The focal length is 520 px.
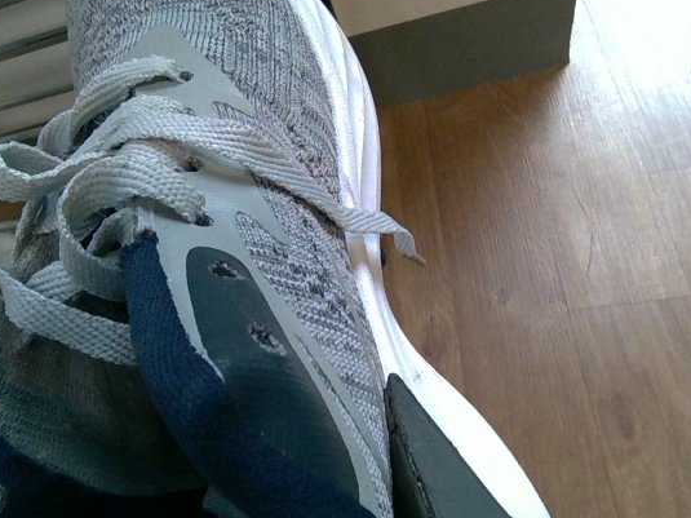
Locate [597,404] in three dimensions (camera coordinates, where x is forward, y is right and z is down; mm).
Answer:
(478, 235, 136)

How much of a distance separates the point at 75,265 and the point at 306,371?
0.04 m

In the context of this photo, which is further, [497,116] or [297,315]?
[497,116]

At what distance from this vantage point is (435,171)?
631 mm

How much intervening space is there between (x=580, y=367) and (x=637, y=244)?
0.14 m

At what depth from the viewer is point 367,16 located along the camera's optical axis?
52.8cm

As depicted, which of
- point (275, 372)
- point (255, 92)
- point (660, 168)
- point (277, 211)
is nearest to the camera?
point (275, 372)

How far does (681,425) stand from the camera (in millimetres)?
456

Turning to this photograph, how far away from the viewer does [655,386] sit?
1.558 ft

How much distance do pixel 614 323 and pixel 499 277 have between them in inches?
4.65

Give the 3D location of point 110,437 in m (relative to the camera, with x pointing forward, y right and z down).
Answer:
(0.079, -0.037, 0.028)

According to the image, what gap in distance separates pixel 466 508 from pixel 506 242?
53.1 cm

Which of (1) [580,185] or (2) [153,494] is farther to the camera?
(1) [580,185]

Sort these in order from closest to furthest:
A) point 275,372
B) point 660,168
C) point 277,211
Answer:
point 275,372, point 277,211, point 660,168

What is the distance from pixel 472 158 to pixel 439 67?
0.367ft

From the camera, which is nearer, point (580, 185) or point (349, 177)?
point (349, 177)

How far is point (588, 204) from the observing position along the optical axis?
1.845 feet

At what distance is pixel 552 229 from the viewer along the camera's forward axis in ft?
1.84

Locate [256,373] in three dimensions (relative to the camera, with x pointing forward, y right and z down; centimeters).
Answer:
(6.1, -1.1, 1.4)

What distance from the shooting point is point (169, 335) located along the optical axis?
61 mm

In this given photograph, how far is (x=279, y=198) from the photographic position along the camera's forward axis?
0.09 metres

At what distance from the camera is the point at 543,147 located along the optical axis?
23.86 inches

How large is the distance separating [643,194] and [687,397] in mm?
212
